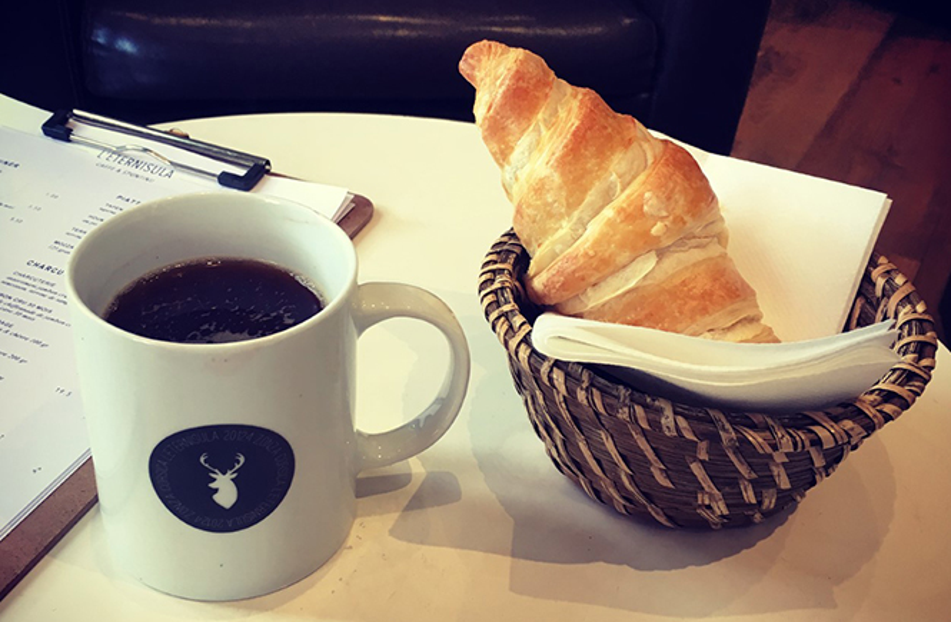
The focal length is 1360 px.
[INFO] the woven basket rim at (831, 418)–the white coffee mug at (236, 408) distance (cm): 17.9
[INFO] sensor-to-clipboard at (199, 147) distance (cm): 63.6
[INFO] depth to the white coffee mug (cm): 38.9
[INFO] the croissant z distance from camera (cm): 48.1
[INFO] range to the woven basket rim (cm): 41.5
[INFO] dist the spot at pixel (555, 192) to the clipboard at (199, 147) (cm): 22.6
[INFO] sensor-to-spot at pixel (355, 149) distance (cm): 69.0
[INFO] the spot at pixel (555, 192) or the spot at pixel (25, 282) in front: spot at pixel (555, 192)
